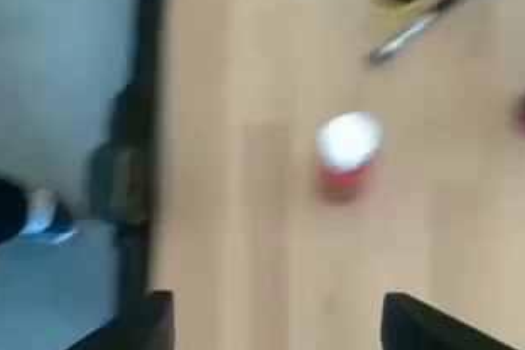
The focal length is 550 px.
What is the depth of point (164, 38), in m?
0.425
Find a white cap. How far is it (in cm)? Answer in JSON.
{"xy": [348, 136], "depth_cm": 28.9}
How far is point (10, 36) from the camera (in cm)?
139.0
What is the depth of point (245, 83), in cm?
40.8
